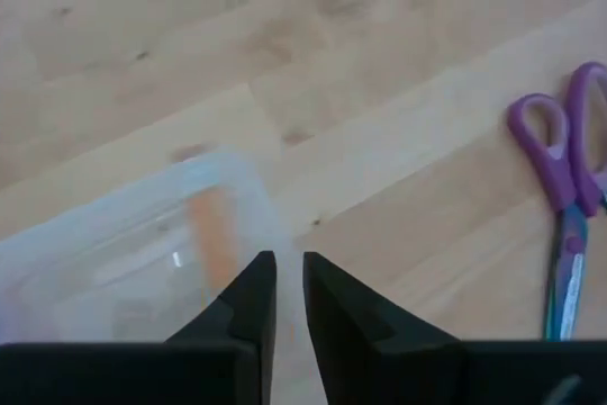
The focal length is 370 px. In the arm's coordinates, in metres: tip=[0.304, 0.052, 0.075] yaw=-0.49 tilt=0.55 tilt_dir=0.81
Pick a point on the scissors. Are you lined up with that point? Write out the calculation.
Scissors: pixel (578, 189)
Where the gripper would land: (251, 271)
Offset right in the picture ≈ 0.198 m
Offset up in the picture ≈ 0.048 m
Picture right, in the arm's axes = (cos(yaw), sin(yaw)) = (cos(-0.49), sin(-0.49)) = (0.882, -0.471)
Picture up, in the arm's axes = (-sin(yaw), cos(yaw)) = (0.471, 0.882)
Move = offset right · picture right + offset up · picture up = 0.198 · (0.882, -0.471) + 0.048 · (0.471, 0.882) = (0.197, -0.051) m
New position = tip + move = (0.304, 0.052) + (0.197, -0.051) = (0.501, 0.001) m
Length of the move = √(0.197² + (-0.051)²) = 0.203 m
Lined up (within 0.02 m)? 0.203 ≥ 0.02, so no
